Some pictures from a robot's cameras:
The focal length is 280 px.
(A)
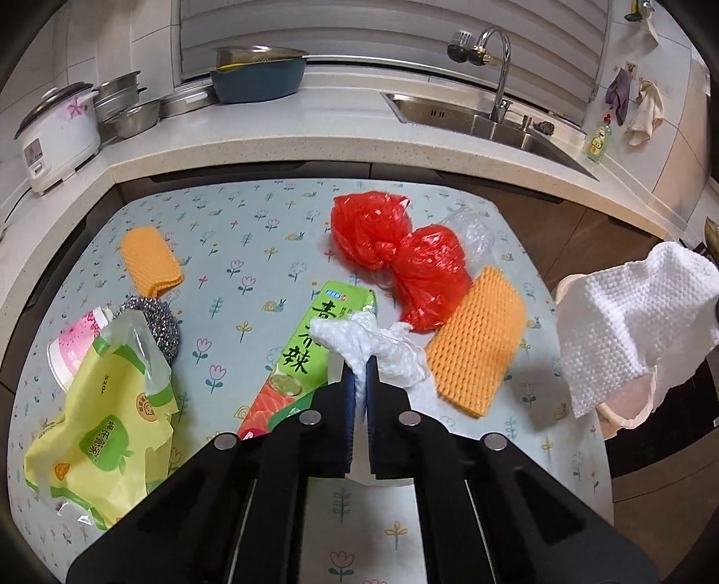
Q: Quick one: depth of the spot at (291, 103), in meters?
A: roughly 0.523 m
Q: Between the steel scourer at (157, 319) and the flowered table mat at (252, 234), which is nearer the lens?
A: the steel scourer
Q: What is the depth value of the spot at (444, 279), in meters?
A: roughly 0.207 m
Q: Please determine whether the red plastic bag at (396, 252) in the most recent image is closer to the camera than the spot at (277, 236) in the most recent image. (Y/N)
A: Y
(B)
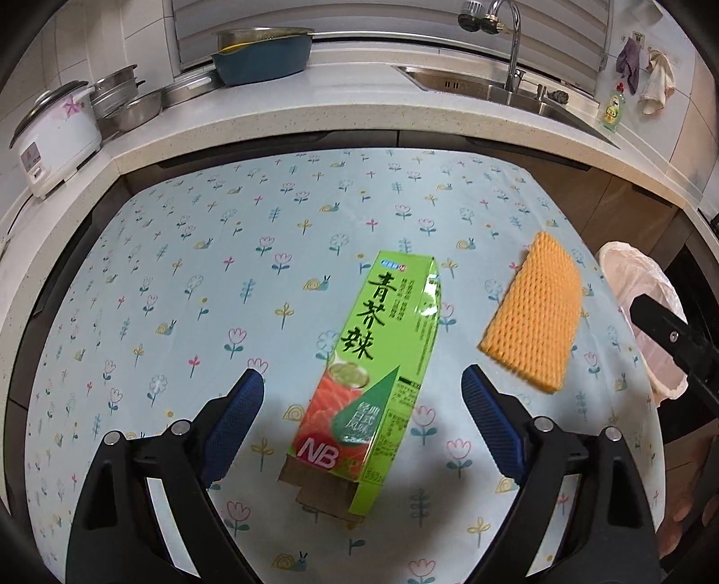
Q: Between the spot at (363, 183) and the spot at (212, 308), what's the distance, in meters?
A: roughly 0.208 m
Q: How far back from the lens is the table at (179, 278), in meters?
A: roughly 0.218 m
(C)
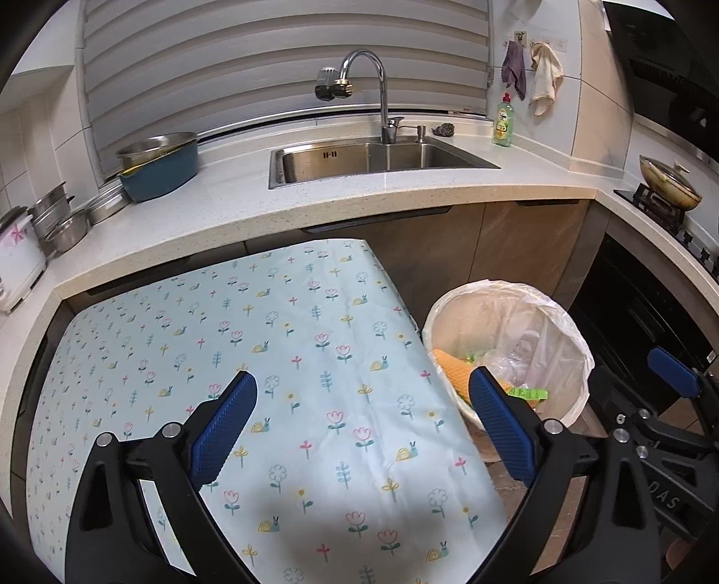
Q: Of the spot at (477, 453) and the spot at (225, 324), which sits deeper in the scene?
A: the spot at (225, 324)
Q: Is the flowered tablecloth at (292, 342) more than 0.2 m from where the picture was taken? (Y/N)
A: Y
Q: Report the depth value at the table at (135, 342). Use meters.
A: roughly 0.307 m
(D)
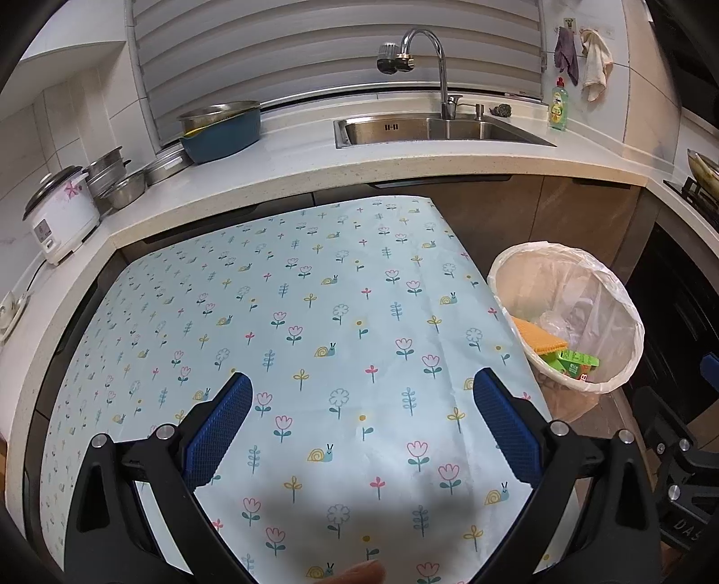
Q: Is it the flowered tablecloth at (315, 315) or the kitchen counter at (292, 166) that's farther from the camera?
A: the kitchen counter
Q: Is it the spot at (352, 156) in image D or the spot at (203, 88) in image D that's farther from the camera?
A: the spot at (203, 88) in image D
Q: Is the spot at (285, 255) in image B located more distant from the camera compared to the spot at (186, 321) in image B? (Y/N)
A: Y
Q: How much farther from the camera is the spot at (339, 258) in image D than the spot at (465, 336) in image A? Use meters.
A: 0.143 m
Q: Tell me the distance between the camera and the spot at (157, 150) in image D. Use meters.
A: roughly 0.807 m
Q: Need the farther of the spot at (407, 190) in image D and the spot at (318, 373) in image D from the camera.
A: the spot at (407, 190) in image D
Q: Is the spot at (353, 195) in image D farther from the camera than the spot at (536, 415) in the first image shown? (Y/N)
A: Y
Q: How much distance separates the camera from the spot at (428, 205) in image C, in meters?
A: roughly 0.494 m
